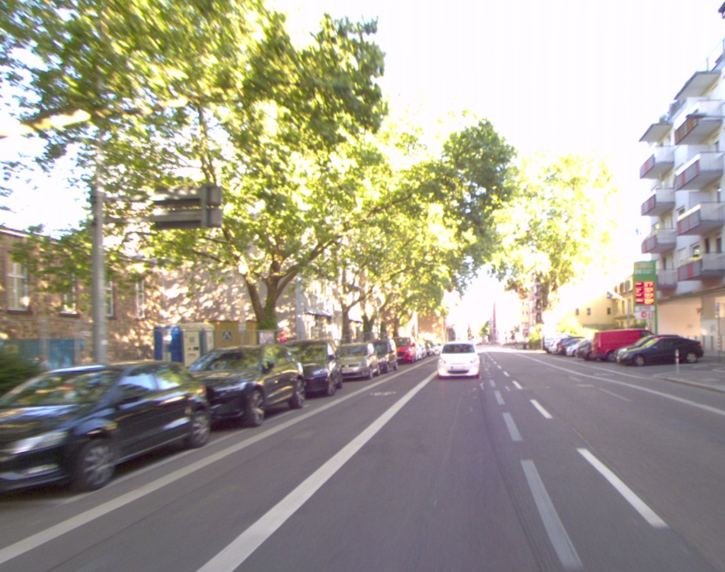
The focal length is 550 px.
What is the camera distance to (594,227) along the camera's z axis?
6284 cm

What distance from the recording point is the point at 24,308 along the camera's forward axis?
111 feet

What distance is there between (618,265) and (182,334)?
2383 inches

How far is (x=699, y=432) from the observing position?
857 cm

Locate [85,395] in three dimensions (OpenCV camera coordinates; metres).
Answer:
(-3.32, 1.41, 7.56)

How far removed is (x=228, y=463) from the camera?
8378 mm

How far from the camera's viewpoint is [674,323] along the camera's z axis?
3966 cm

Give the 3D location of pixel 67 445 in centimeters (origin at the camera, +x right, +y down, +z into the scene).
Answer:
(-309, 176, 654)

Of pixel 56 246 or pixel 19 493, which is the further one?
pixel 56 246

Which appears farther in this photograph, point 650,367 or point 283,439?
point 650,367

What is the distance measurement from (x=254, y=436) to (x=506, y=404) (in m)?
5.99

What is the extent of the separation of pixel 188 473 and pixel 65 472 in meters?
1.84

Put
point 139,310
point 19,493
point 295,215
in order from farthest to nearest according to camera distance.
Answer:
1. point 139,310
2. point 295,215
3. point 19,493

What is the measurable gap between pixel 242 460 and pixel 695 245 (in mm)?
33552

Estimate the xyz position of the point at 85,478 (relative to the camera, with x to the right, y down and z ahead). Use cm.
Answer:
(-300, 219, 671)

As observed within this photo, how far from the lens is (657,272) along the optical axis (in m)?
33.3

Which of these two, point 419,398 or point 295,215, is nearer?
point 419,398

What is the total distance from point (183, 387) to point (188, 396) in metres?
0.18

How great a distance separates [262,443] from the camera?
9.85 m

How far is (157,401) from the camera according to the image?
8374mm

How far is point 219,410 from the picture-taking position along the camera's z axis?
10587 millimetres

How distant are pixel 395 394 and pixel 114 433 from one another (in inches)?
403

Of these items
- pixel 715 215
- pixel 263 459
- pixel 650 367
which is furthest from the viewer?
pixel 715 215
